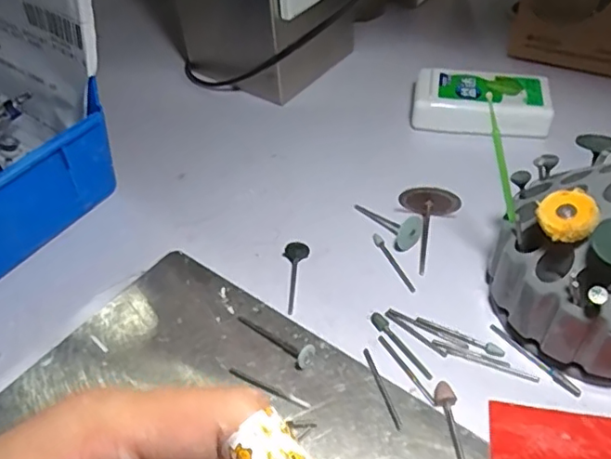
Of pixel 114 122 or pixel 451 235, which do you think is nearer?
pixel 451 235

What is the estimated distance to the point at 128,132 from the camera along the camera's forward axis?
42.1 centimetres

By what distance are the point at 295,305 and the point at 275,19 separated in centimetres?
20.1

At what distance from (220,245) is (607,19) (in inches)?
12.51

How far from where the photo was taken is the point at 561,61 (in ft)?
1.46

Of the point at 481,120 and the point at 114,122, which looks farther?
the point at 114,122

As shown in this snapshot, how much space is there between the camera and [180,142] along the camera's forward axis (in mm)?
400

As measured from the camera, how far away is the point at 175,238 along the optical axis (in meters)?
0.34

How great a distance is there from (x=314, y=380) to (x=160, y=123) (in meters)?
0.24

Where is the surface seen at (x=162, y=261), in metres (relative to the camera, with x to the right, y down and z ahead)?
(-0.083, 0.019, 0.331)

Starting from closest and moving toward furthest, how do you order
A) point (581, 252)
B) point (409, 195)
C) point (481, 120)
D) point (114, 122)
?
point (581, 252), point (409, 195), point (481, 120), point (114, 122)

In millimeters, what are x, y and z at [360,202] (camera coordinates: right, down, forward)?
(35, -17, 358)

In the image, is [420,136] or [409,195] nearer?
[409,195]

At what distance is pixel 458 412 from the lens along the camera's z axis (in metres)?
0.26

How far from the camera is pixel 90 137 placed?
0.33 meters

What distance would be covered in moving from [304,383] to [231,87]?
0.26 m

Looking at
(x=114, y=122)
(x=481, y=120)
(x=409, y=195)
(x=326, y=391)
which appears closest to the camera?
(x=326, y=391)

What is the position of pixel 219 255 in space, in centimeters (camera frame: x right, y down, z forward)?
(-5.0, 1.5, 33.2)

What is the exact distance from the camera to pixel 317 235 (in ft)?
1.11

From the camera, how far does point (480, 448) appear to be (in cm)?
24.6

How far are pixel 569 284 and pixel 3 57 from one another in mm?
353

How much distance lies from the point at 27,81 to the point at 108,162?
7.0 centimetres

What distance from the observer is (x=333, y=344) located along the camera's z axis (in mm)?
287
